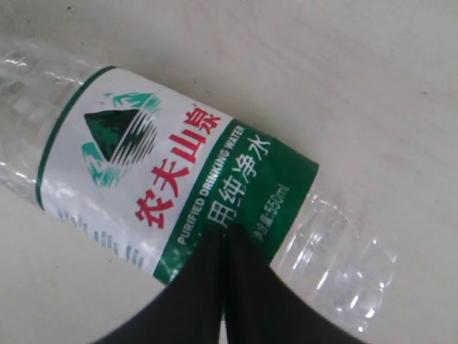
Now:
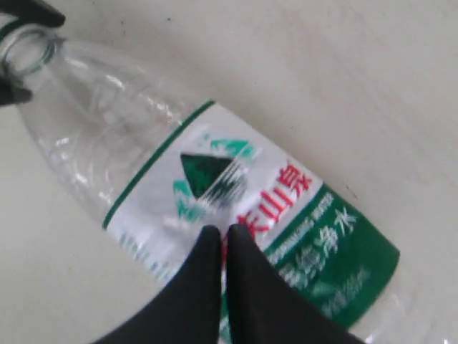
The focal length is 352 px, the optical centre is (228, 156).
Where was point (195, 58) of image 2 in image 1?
[108, 33]
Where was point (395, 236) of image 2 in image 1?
[315, 158]
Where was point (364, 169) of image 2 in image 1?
[277, 104]
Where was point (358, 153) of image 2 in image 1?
[268, 91]
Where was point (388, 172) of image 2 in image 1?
[297, 102]
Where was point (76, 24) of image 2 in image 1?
out of view
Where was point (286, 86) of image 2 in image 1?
[193, 42]
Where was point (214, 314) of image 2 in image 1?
on the gripper
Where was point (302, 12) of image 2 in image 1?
out of view
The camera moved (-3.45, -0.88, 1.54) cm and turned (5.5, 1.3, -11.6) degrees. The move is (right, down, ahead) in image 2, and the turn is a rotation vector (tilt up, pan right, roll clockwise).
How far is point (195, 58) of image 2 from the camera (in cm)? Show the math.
In image 1: (108, 33)
Lens distortion: small
Corrected for the turn = (108, 33) rotated by (-5.5, -1.3, 11.6) degrees = (126, 47)
Parallax in x = 126 - 195 = -69 px
Pixels from centre = 126 - 228 = -102 px
Depth = (focal length · move right - pixels from centre · move ahead) / parallax = (352 · (-3.45) - (-102) · 1.54) / (-69) = (-1214.4 - (-157.08)) / (-69) = -1057.32 / (-69) = 15.3 cm
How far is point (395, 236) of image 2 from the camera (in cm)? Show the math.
In image 1: (315, 158)
Lens distortion: small
Corrected for the turn = (315, 158) rotated by (-5.5, -1.3, 11.6) degrees = (302, 208)
Parallax in x = 302 - 395 = -93 px
Pixels from centre = 302 - 228 = 74 px
Depth = (focal length · move right - pixels from centre · move ahead) / parallax = (352 · (-3.45) - 74 · 1.54) / (-93) = (-1214.4 - 113.96) / (-93) = -1328.36 / (-93) = 14.3 cm
